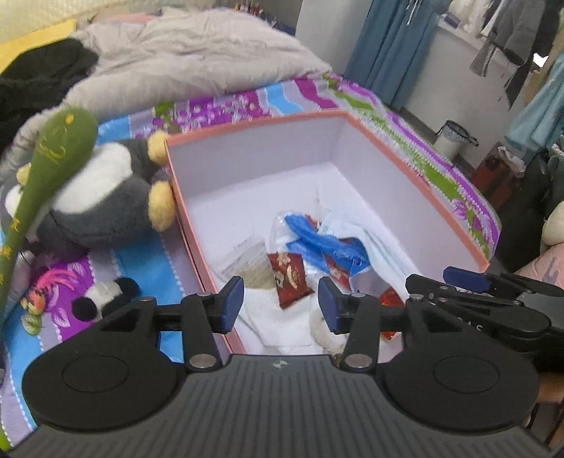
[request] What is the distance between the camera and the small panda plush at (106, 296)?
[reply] about 23.9 centimeters
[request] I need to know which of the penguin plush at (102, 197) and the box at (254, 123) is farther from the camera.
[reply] the box
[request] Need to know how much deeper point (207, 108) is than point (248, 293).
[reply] about 23.0 centimeters
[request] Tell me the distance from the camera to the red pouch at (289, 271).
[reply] about 29.7 centimeters
